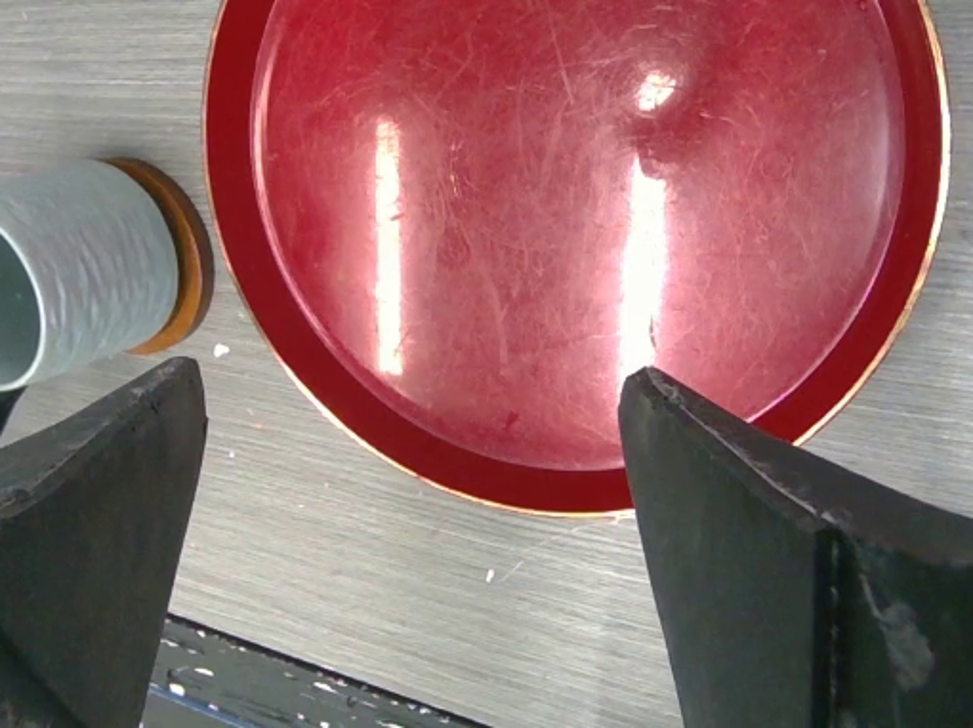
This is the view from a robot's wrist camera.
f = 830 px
Do we move right or left to line up with the red tray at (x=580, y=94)? Reply in plain English.
Answer:
In this image, the red tray sits on the gripper's right.
From the tips of the fingers, how far forward along the approach axis is the red tray? Reply in plain English.
Answer:
Counting only the direction the gripper points, the red tray is ahead of the jaw tips by 191 mm.
